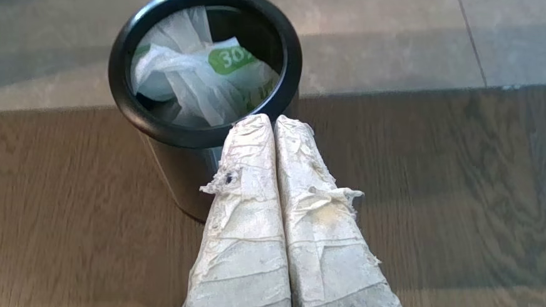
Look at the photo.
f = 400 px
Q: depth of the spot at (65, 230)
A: 687 millimetres
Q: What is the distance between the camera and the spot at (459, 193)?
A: 749 millimetres
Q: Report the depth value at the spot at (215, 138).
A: 395 millimetres
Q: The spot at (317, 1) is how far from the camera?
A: 898 millimetres
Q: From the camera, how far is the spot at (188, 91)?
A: 436 millimetres
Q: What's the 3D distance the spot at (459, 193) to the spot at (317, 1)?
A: 490 millimetres
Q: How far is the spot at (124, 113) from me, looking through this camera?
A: 412 millimetres
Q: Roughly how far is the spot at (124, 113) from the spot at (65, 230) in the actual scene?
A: 390 millimetres
